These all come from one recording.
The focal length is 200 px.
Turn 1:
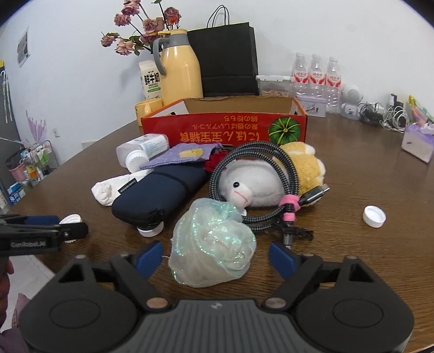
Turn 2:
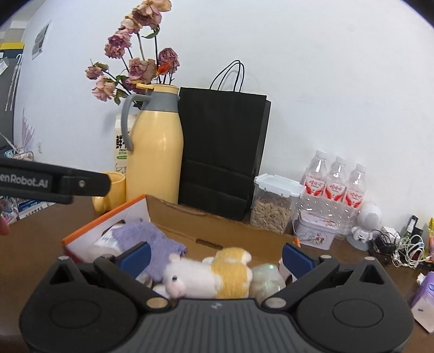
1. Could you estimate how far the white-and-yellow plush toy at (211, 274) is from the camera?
24 cm
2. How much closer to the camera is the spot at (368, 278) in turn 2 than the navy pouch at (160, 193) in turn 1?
14 cm
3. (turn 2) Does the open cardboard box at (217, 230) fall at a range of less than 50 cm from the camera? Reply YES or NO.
YES
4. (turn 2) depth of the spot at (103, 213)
44 cm
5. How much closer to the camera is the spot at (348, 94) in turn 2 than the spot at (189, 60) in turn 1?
10 cm
